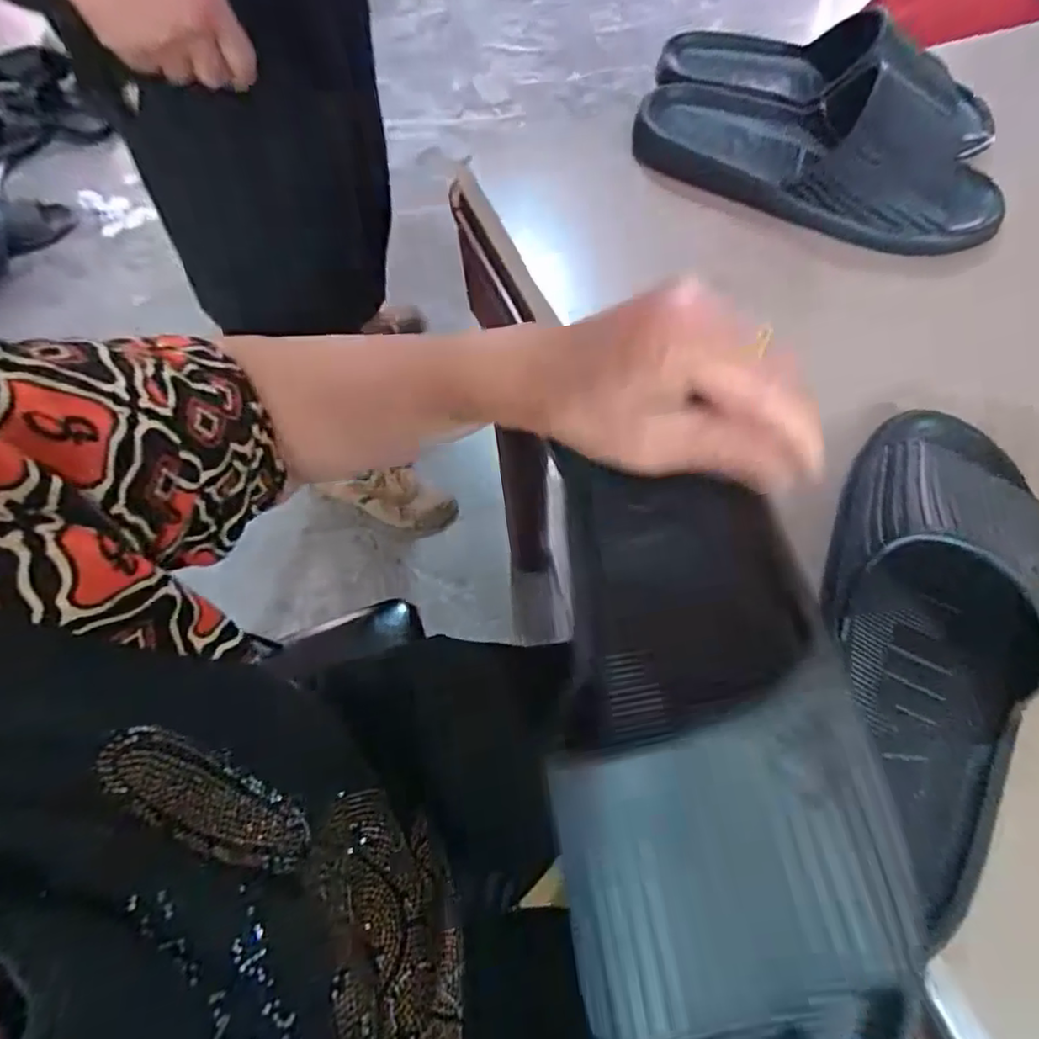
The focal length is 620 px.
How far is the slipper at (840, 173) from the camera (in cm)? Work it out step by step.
Edge pixels: (643, 98), (1003, 222)
True span parallel to the image plane ≈ 28.0 cm
Apparent span = √((1003 − 643)² + (222 − 98)²) = 381 px
Distance = focal length × true span / apparent span = 620 × 28.0 / 381 = 45.6 cm
